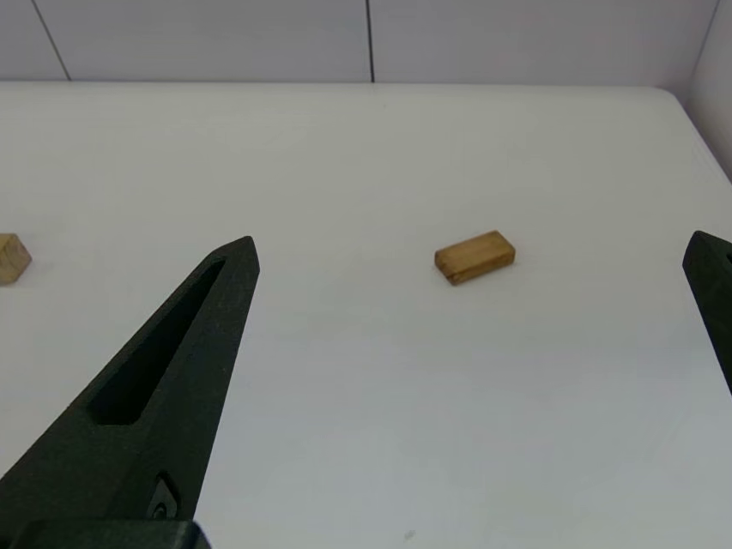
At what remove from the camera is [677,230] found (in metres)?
0.465

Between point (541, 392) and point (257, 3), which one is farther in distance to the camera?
point (257, 3)

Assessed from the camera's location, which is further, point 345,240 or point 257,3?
point 257,3

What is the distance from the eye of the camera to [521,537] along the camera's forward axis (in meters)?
0.290

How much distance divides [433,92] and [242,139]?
9.69 inches

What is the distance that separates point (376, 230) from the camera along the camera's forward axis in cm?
49.4

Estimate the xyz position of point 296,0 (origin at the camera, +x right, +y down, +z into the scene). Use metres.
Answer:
(-0.080, -0.322, 0.659)

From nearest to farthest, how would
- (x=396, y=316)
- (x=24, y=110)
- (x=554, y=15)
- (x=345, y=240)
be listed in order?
1. (x=396, y=316)
2. (x=345, y=240)
3. (x=554, y=15)
4. (x=24, y=110)

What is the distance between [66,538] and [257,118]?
0.648 meters

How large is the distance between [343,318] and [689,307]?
263mm

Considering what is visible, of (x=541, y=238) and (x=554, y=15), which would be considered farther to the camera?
(x=554, y=15)

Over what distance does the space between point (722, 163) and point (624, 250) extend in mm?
256

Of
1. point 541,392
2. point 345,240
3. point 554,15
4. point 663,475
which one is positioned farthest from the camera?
point 554,15

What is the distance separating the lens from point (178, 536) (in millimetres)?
63

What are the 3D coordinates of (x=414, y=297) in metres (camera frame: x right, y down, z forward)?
(0.039, 0.018, 0.429)

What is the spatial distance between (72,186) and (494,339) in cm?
44.9

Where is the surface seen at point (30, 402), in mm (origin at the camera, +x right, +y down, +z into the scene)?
(-219, 84, 384)

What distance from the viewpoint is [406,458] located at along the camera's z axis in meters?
0.330

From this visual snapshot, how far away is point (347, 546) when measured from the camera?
296 millimetres

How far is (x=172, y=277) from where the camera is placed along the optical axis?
467 millimetres

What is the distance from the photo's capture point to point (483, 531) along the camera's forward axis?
29.4cm

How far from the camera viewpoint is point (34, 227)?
1.748 ft

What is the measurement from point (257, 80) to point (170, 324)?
0.695 meters
